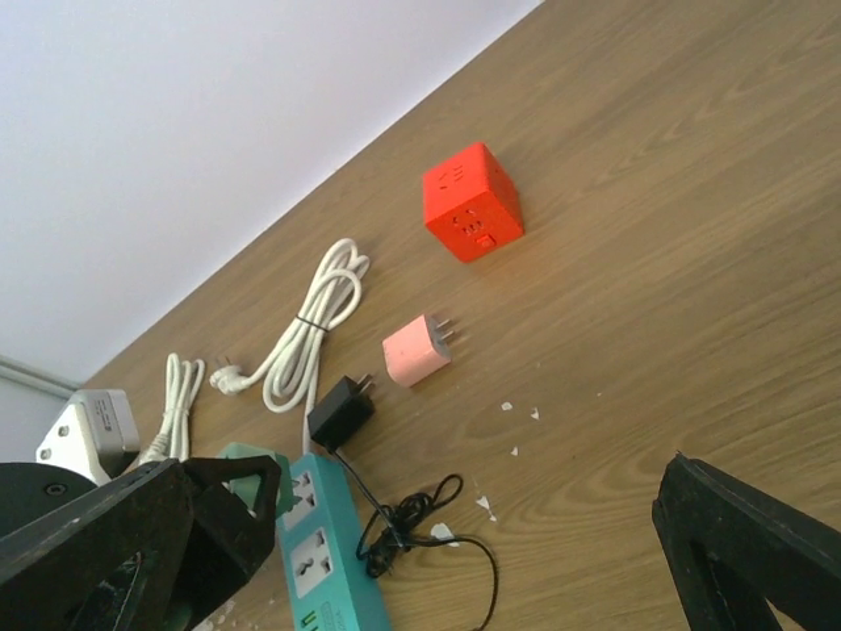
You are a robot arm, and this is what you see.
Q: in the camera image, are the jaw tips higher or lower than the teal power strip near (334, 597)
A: higher
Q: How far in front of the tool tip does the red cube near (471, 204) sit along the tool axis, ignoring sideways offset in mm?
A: 307
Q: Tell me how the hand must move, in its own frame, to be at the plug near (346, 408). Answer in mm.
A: left by 59; down by 167; forward by 255
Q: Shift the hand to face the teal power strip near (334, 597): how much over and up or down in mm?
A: left by 55; down by 224
